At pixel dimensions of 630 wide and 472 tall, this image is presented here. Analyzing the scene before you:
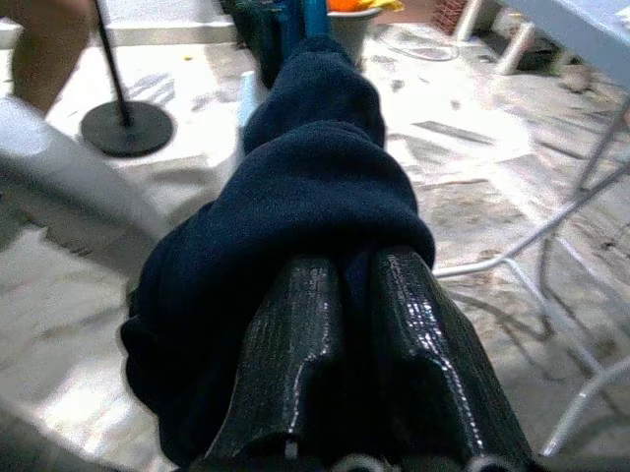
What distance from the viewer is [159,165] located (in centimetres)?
126.8

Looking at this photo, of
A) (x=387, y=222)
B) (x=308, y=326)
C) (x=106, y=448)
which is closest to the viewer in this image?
(x=308, y=326)

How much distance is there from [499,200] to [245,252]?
4.838ft

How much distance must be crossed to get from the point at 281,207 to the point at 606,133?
0.926 meters

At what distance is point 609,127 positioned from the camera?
2.520 feet

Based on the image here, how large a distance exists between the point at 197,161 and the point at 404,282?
1.325 meters

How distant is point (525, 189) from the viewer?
1.457 meters

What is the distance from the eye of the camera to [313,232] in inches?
3.13

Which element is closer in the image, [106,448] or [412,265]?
[412,265]

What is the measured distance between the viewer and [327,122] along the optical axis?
0.380ft

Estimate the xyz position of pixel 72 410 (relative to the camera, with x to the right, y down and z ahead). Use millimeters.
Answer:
(-487, 356, 795)

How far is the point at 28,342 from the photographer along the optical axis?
863 mm

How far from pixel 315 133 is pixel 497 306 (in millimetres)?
1144

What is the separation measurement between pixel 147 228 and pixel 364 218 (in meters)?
0.386

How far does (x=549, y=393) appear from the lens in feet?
3.114

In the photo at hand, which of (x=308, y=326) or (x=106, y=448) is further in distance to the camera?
(x=106, y=448)

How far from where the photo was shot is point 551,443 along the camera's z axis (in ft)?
2.709

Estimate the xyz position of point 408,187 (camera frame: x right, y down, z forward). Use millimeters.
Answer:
(24, -12, 105)

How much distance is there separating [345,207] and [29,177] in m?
0.348

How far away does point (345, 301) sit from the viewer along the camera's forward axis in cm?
7.7

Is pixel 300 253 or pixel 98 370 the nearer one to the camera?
pixel 300 253

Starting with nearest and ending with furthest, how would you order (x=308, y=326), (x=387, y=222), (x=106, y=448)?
(x=308, y=326) < (x=387, y=222) < (x=106, y=448)

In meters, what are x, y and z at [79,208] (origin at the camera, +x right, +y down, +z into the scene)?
(-0.215, -0.022, 0.361)
